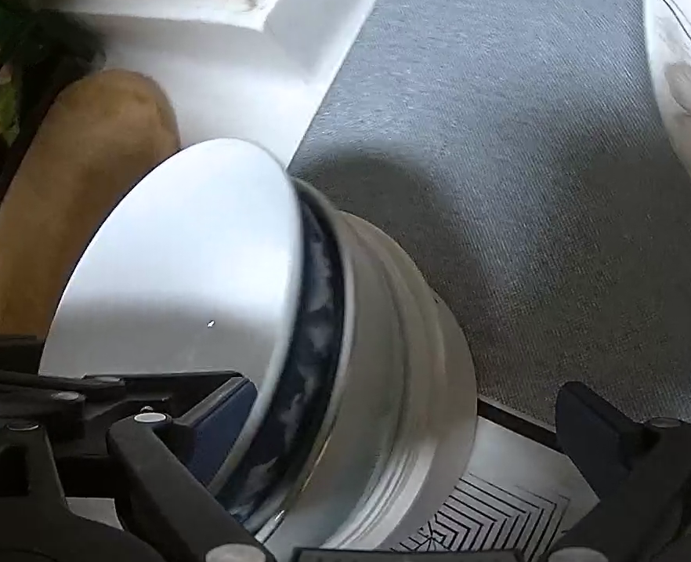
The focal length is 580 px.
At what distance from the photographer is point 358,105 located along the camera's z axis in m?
0.251

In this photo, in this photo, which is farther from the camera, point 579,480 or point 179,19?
point 179,19

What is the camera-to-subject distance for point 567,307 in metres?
0.178

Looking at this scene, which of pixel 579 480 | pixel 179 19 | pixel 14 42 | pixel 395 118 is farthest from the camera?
pixel 14 42

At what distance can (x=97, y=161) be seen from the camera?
1.181 feet

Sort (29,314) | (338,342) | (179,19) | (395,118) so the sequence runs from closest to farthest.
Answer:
1. (338,342)
2. (395,118)
3. (179,19)
4. (29,314)

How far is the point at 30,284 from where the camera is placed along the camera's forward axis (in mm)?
369

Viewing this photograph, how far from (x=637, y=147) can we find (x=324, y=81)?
153 millimetres

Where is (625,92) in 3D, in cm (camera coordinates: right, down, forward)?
(10.0, -6.8, 18.5)

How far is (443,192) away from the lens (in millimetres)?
216

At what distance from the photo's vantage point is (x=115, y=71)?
1.278 ft

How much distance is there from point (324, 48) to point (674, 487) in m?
0.254

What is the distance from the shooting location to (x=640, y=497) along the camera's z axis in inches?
2.64

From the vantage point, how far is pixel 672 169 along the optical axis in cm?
16.9

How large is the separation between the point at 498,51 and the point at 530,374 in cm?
13.1

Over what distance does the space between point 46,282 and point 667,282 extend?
359 mm

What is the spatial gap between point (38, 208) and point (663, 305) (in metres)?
0.411

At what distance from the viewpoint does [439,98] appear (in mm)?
229

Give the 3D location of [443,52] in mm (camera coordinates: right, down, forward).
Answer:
(41, -98, 234)

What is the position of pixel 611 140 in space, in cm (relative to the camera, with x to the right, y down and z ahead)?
(9.2, -4.9, 18.3)

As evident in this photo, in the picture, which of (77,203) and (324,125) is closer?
(324,125)

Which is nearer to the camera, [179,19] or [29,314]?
[179,19]

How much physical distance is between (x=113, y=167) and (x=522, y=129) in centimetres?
25.7
